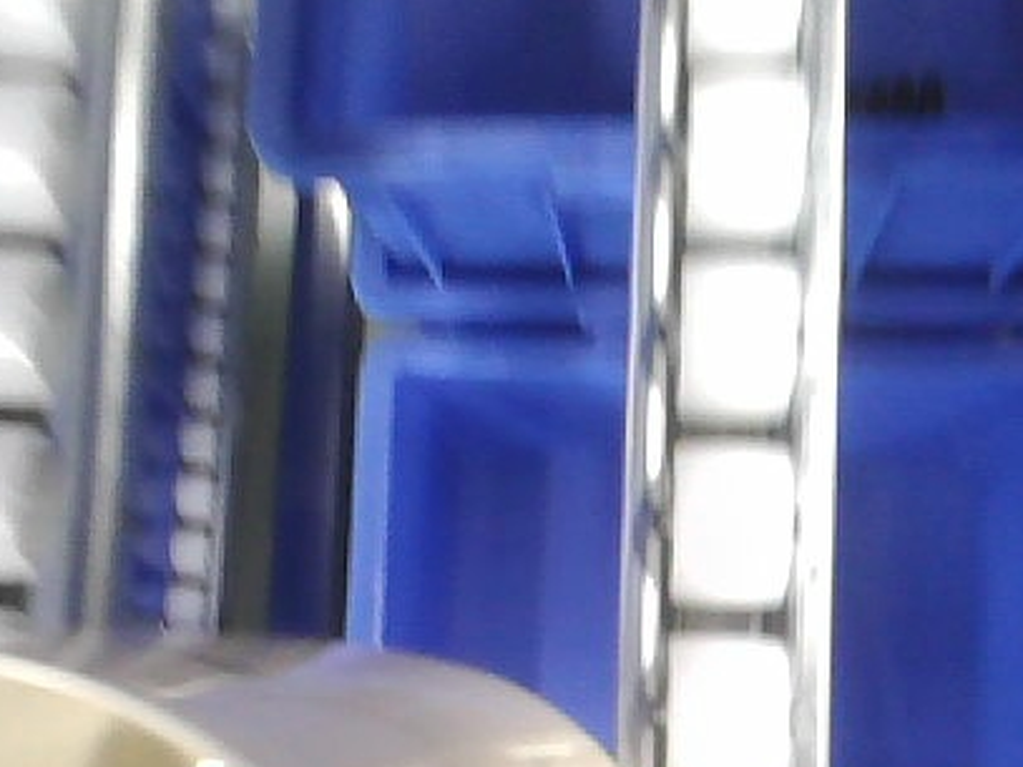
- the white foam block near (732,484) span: 3.1 cm
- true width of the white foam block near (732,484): 2.2 cm
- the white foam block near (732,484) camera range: 23.2 cm
